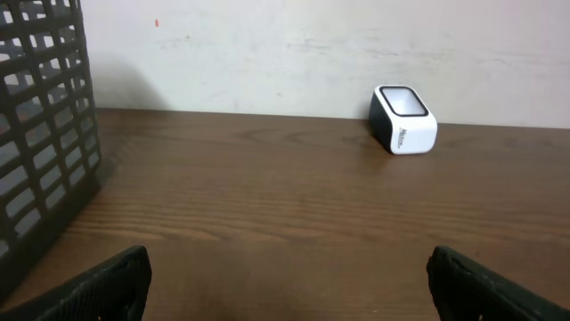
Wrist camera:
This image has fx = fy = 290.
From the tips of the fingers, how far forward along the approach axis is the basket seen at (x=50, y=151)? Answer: Around 183 millimetres to go.
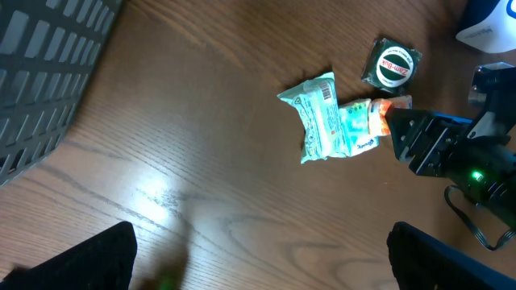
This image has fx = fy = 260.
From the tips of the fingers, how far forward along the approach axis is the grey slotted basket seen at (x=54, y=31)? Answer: Around 147 millimetres to go.
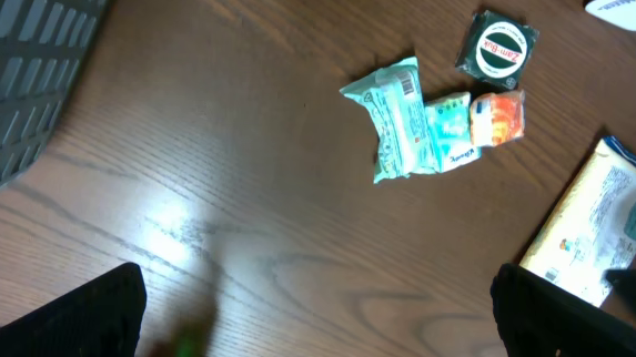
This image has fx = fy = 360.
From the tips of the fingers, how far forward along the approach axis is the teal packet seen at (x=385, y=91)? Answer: Around 267 millimetres to go.
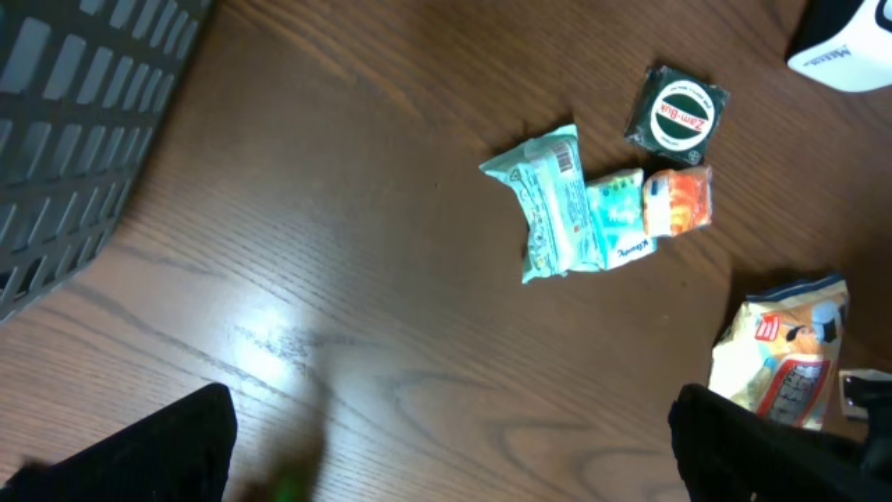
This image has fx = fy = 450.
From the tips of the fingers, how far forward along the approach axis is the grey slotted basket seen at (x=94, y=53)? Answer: Around 147 millimetres to go.
